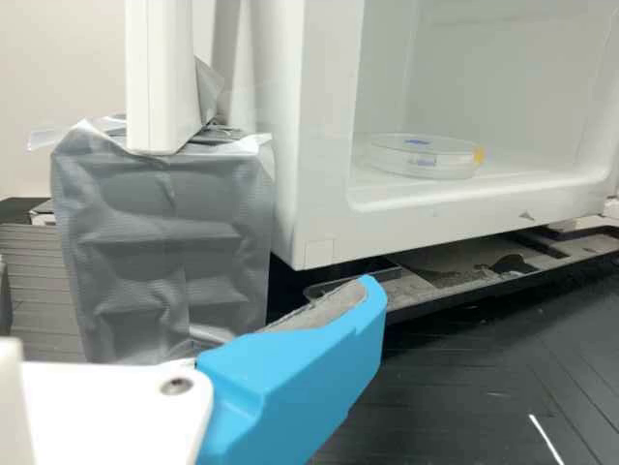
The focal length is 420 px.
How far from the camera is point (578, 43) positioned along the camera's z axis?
0.303m

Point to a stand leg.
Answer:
(160, 77)

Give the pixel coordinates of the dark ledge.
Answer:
(445, 285)

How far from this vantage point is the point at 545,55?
0.324 meters

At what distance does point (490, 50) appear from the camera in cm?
36.1
